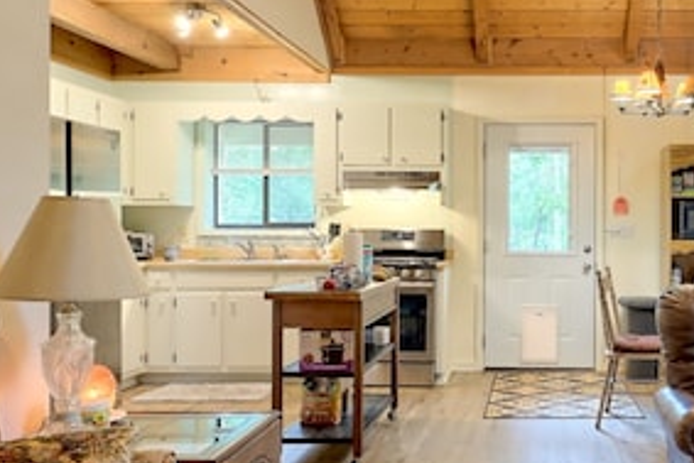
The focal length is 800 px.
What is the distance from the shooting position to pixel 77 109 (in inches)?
254

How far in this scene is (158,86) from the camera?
7185 millimetres

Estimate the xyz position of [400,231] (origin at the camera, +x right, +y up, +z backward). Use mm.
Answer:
(477, -5, -6772)

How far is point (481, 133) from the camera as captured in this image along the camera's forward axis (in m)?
6.80

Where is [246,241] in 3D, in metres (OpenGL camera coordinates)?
(-0.82, -0.10, -7.18)

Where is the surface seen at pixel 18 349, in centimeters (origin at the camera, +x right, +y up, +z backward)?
(-107, -40, -293)

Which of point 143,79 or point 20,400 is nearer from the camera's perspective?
point 20,400

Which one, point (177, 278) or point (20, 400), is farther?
point (177, 278)

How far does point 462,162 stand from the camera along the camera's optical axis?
6.79 m

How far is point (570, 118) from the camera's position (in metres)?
6.64

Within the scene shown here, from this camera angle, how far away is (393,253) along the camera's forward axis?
664 centimetres

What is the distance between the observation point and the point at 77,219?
103 inches

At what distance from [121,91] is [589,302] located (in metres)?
4.34

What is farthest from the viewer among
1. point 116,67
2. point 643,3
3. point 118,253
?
point 116,67

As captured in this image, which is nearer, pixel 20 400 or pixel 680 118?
pixel 20 400

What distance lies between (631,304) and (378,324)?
6.73ft

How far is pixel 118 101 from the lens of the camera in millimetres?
7039

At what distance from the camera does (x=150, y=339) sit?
6.66 meters

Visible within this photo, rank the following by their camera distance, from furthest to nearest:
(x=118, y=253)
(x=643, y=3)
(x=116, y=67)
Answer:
(x=116, y=67) > (x=643, y=3) > (x=118, y=253)

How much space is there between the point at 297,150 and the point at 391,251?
1.28m

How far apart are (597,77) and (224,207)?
3.41 meters

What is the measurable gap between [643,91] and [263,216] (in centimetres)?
374

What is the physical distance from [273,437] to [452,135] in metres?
4.31
